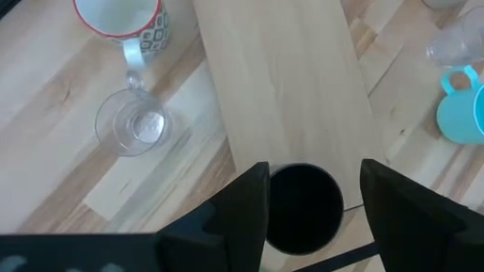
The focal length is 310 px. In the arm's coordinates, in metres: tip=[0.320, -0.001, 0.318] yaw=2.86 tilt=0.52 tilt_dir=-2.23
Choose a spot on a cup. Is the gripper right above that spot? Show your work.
Cup: pixel (303, 207)
Going straight down, the gripper lands at: (245, 164)
Offset right in the image ≈ 0.041 m
Offset up in the image ≈ -0.037 m
Image right, in the arm's axes = (cos(yaw), sin(yaw)) = (cos(2.86), sin(2.86)) = (-0.961, 0.278)
Image up, in the arm's axes = (-sin(yaw), cos(yaw)) = (-0.278, -0.961)
Move = offset right · image right + offset up · image up = 0.041 · (-0.961, 0.278) + (-0.037) · (-0.278, -0.961) = (-0.029, 0.047) m
Goal = tip + move = (0.320, -0.001) + (-0.029, 0.047) = (0.291, 0.046) m
Distance to move = √((-0.029)² + 0.047²) = 0.055 m
Lined up (within 0.02 m)? 0.055 ≥ 0.02, so no
